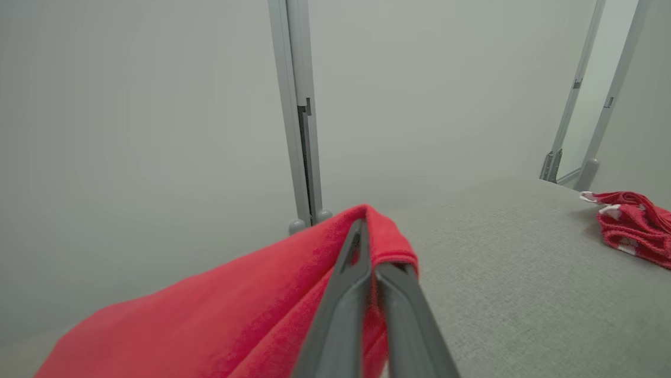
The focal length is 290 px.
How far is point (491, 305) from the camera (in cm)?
28.0
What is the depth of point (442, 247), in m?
0.366
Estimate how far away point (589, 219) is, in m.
0.440
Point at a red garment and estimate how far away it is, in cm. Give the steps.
Pixel: (652, 233)
Opposite edges: (641, 257), (661, 208)
Size in the image = sqrt((661 - 641)**2 + (257 - 208)**2) = 53 px
Physical size ~ 6.7 cm
Distance from the camera = focal length * physical size / size in the image = 290 * 6.7 / 53 = 36.7 cm
